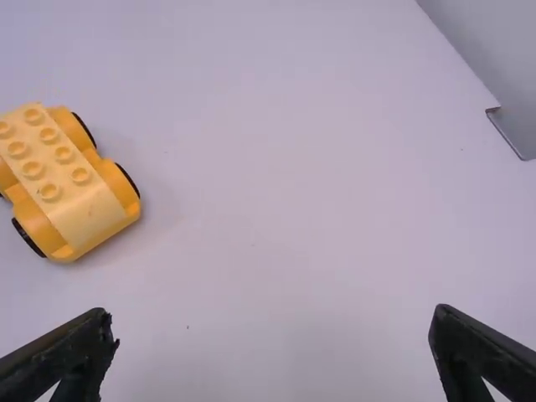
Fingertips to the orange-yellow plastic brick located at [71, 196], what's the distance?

5.1 in

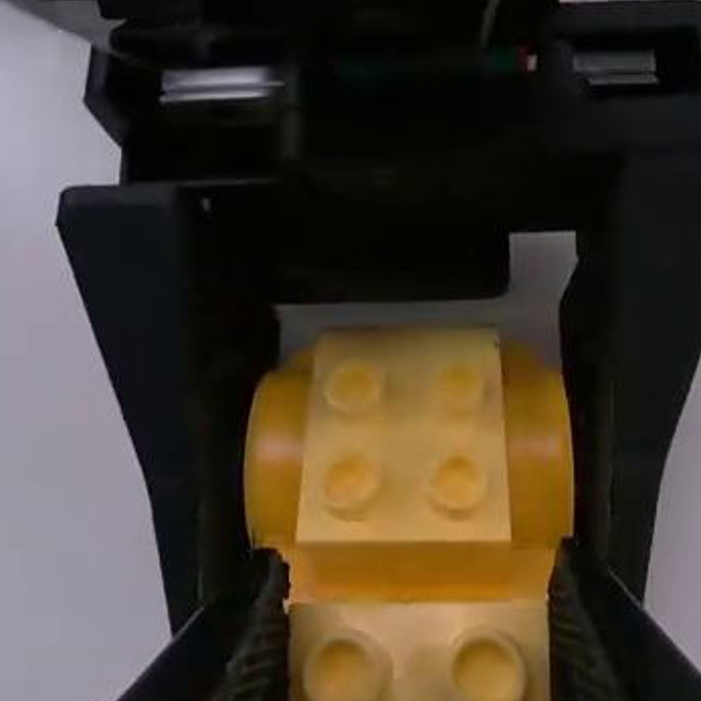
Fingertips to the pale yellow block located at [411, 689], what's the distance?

0.4 in

